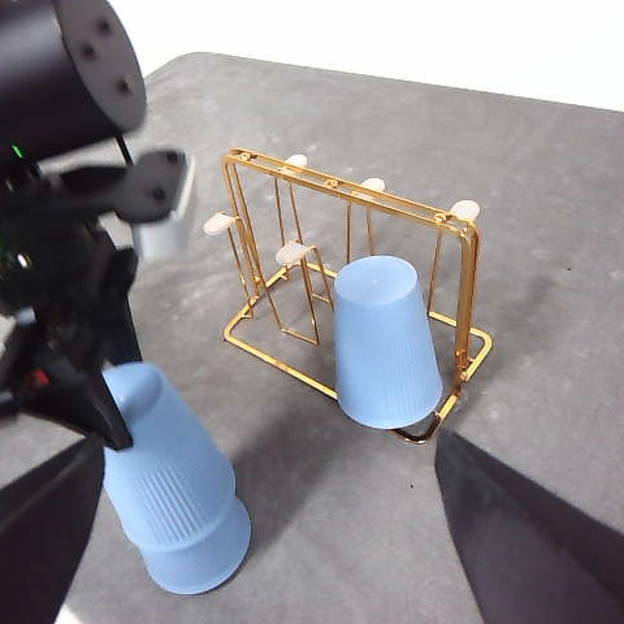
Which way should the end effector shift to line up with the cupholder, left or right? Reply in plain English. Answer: The cupholder lies to the gripper's right.
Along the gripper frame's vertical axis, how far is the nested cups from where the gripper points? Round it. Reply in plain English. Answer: The gripper's vertical error to the nested cups, expressed in its own frame, is 15 centimetres down.
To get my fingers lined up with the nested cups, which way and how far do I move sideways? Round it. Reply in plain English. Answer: The lateral shift required before the jaws line up with the nested cups is 6 centimetres left.
